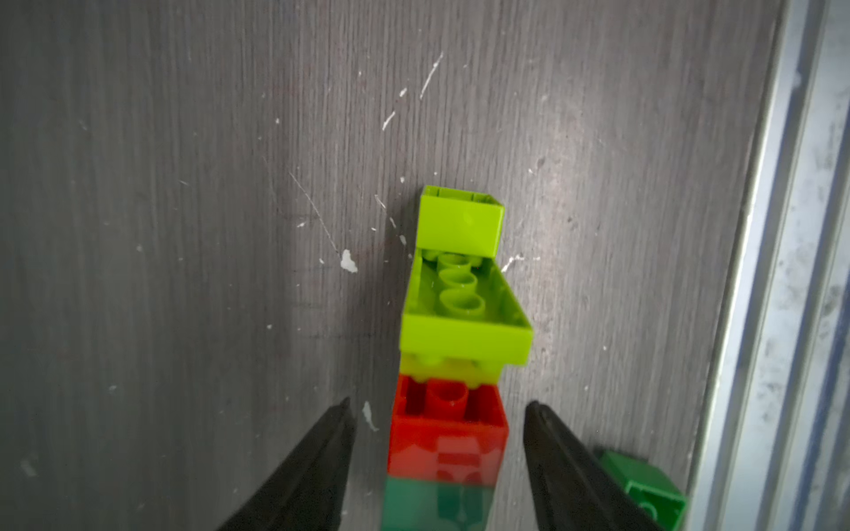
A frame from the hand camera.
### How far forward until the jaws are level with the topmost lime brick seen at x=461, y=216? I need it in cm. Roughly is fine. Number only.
3

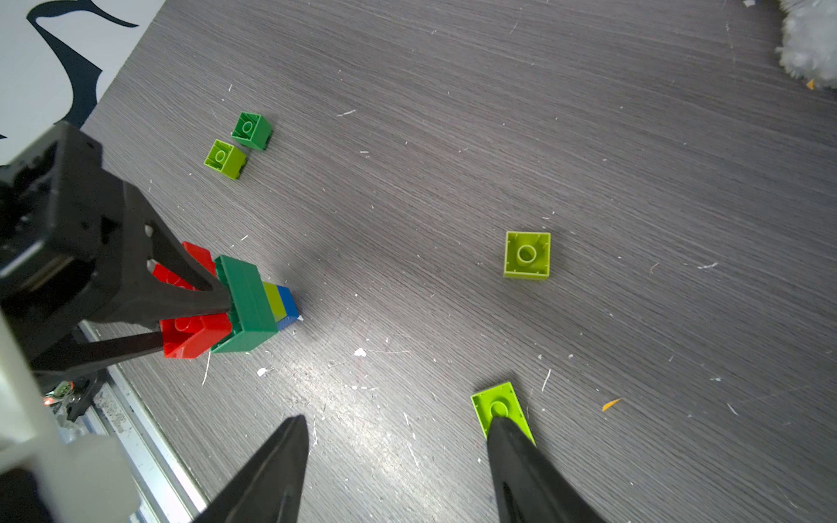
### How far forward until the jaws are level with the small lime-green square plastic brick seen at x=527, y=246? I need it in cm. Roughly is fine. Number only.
15

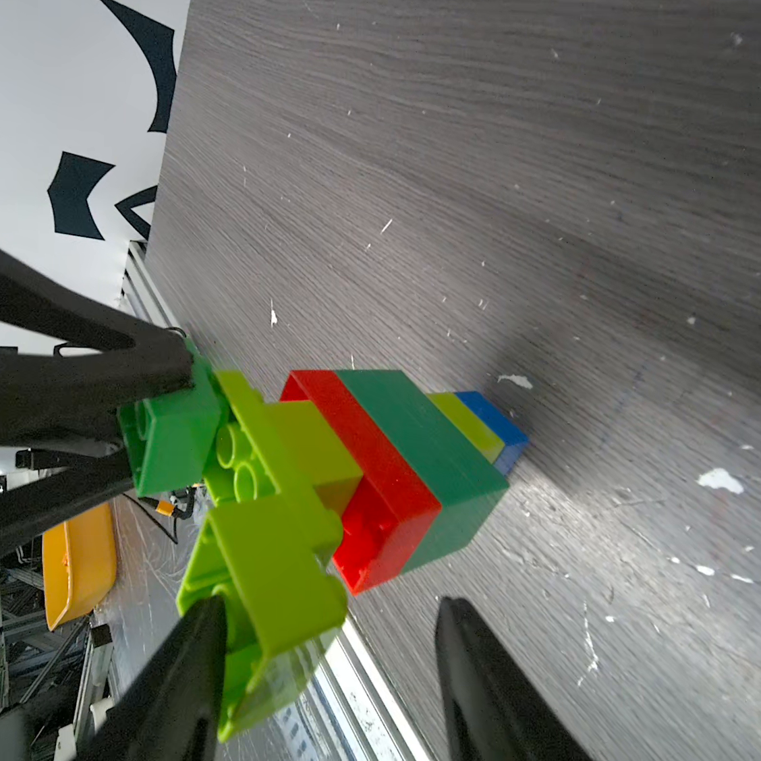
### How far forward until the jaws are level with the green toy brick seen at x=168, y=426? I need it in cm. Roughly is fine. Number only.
4

